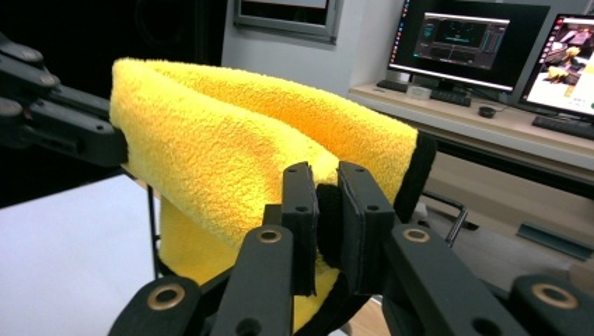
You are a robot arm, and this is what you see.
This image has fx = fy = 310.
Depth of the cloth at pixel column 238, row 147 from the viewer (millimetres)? about 119 mm
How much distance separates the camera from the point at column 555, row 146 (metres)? about 1.014 m
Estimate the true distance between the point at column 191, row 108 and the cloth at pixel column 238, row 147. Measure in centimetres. about 2.7 cm
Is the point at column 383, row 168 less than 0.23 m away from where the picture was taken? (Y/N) Y
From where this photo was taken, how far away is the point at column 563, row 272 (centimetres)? about 154.2 cm
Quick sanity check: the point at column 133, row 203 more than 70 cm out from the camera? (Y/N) N
